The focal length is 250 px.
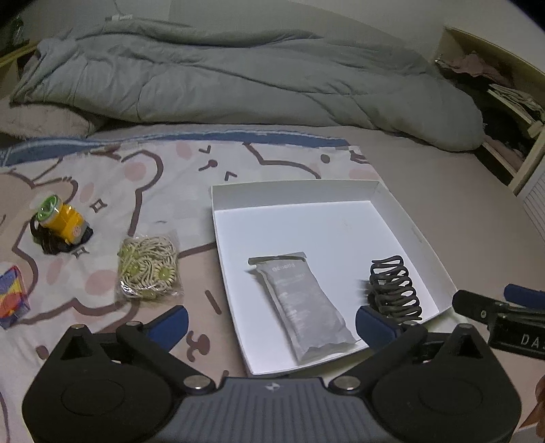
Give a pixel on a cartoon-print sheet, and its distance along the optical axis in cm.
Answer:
[112,177], 39.4 cm

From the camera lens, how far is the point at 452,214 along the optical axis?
0.53 meters

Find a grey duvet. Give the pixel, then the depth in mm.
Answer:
(238, 78), 581 mm

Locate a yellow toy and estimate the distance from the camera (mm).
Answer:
[60, 223], 280 mm

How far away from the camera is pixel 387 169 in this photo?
60.0 centimetres

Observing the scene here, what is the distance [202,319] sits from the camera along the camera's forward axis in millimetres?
280

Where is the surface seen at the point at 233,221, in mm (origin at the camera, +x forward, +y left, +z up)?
(387, 59, 42)

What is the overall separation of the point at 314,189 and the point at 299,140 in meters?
0.21

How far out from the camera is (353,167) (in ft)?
1.73

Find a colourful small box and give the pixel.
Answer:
(12,300)

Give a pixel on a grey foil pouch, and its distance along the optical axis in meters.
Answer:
[301,302], 0.290 meters

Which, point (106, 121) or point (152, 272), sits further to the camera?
point (106, 121)

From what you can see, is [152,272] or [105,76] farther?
[105,76]

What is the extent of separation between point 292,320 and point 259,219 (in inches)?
7.09

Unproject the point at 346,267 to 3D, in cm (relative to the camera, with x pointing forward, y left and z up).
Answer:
(36.4, -11.1, -2.8)

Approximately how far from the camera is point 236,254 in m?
0.35

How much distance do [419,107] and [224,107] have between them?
712 millimetres

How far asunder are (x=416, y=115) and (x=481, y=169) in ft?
1.44

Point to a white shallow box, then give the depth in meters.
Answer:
(296, 193), 0.416 meters

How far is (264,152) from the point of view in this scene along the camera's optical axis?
49.4cm

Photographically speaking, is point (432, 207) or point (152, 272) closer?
point (152, 272)

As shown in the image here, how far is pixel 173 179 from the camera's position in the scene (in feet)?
1.35

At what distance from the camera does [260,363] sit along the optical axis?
26.1 centimetres
